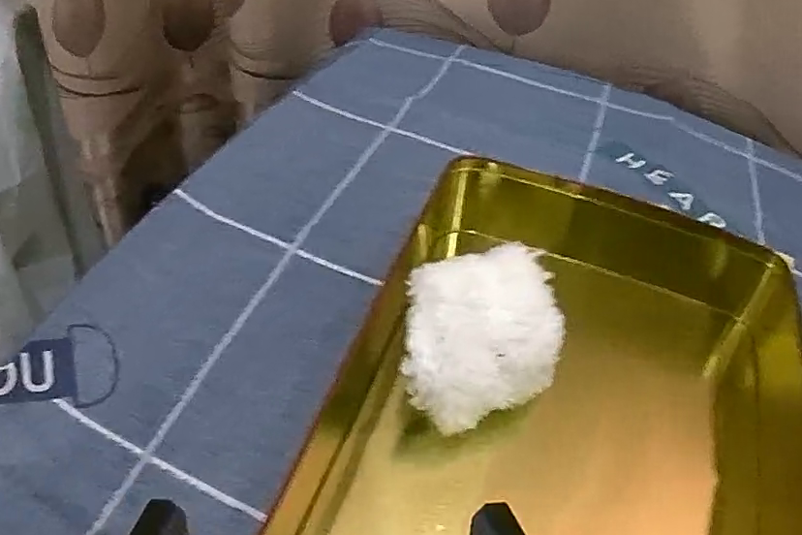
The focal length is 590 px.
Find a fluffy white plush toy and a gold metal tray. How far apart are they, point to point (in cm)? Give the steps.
Fluffy white plush toy: at (484, 323), depth ≈ 20.5 cm
Gold metal tray: at (663, 471), depth ≈ 21.1 cm
Difference in the image plane ≈ 10.1 cm
Depth difference = 21.1 − 20.5 = 0.6 cm
Distance = √(difference in the image plane² + depth difference²) = √(10.1² + 0.6²) = 10.1 cm
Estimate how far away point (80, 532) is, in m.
0.206
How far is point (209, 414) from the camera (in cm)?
24.0
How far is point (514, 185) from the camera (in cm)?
26.4
